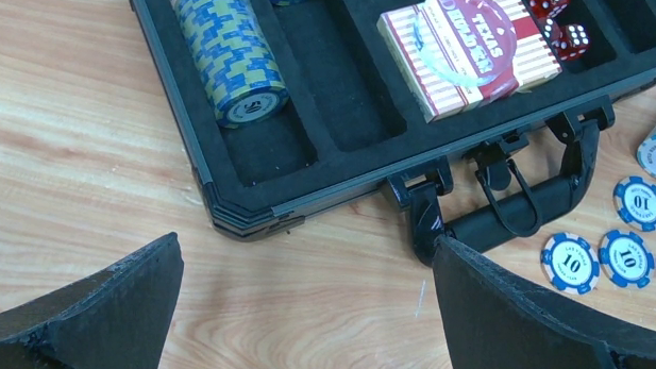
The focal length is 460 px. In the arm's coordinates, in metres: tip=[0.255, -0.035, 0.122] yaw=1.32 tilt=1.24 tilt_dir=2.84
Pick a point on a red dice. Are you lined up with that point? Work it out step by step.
Red dice: pixel (573, 44)
Spot straight below the gripper: (275, 293)
Offset right in the picture ~ 0.179 m
Offset up in the picture ~ 0.153 m
Picture right, in the arm's axes = (cos(yaw), sin(yaw)) = (cos(1.32), sin(1.32)) = (0.248, 0.969)
Picture up, in the arm's axes = (-sin(yaw), cos(yaw)) = (-0.969, 0.248)
Move = offset right * picture right + offset up * picture up = 0.179 * (0.248, 0.969) + 0.153 * (-0.969, 0.248) = (-0.104, 0.211) m
Target = tip + move = (0.255, -0.035) + (-0.104, 0.211) = (0.151, 0.176) m
Length of the move = sqrt((-0.104)**2 + 0.211**2) = 0.235 m
Lined up (within 0.02 m)? 0.235 >= 0.02, so no
